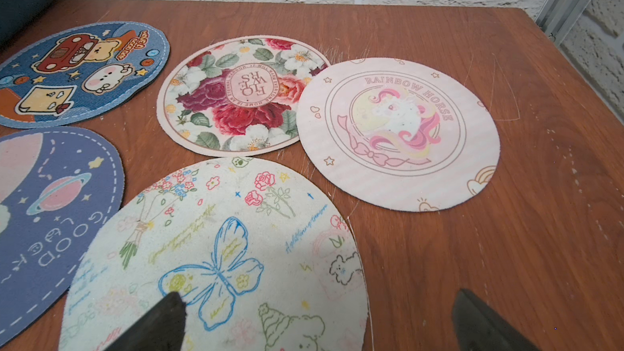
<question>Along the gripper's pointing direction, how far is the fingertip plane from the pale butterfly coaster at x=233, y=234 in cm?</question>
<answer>7.5 cm.</answer>
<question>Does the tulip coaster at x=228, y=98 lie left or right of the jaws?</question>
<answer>Left.</answer>
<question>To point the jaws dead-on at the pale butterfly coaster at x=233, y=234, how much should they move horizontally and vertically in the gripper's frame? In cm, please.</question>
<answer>Left: 6.0 cm / down: 3.8 cm.</answer>
